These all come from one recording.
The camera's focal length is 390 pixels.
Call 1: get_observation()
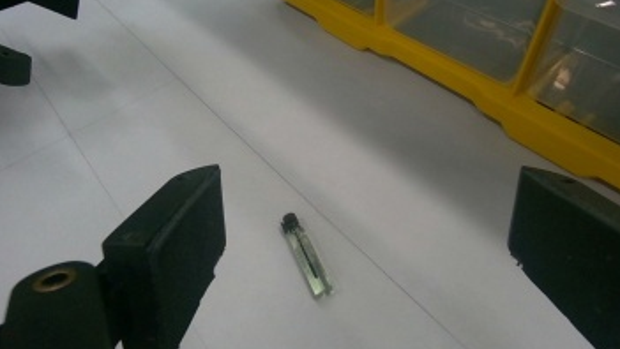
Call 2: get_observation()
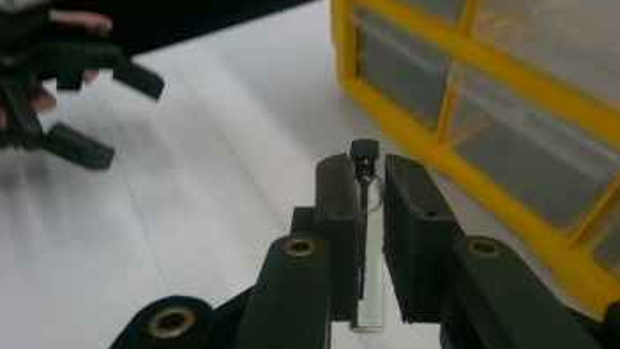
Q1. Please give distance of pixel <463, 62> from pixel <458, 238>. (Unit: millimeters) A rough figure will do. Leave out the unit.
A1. 210

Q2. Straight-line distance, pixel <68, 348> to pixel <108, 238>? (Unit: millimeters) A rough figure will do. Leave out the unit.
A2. 80

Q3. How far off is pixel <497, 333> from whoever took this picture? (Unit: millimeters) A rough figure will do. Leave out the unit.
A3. 52

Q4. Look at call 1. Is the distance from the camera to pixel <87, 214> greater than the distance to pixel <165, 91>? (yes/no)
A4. No

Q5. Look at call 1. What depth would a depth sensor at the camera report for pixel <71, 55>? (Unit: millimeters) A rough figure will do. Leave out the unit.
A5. 362

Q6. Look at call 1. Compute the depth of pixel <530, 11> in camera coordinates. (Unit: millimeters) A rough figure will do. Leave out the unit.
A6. 203

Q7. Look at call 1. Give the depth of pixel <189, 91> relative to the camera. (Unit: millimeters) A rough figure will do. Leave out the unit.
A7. 318

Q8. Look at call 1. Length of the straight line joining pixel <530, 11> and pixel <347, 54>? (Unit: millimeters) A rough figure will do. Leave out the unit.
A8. 154

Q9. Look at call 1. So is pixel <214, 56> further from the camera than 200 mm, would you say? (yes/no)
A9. Yes

